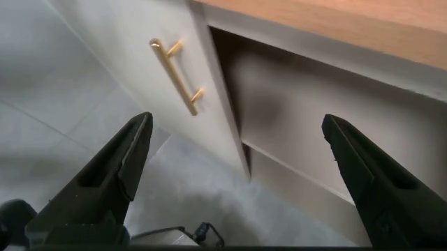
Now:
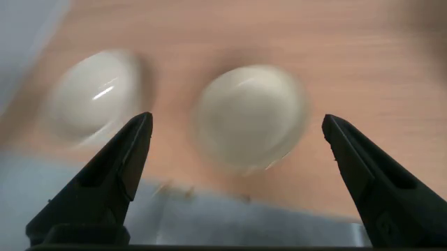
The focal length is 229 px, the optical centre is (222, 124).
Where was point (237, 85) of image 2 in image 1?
out of view
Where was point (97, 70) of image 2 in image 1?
out of view
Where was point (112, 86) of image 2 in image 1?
out of view
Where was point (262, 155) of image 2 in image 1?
out of view
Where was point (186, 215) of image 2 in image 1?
[176, 168]
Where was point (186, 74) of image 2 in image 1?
out of view
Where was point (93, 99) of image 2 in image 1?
out of view
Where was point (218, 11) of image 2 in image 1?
out of view
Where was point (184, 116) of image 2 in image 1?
out of view
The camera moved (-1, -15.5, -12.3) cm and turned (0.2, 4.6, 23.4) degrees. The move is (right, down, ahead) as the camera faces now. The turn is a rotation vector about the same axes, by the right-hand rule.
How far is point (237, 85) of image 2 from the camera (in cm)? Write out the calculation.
In image 1: out of view, so can't triangulate
Estimated depth ≈ 32.2 cm
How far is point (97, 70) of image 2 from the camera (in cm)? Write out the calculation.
In image 1: out of view, so can't triangulate
Estimated depth ≈ 40.9 cm
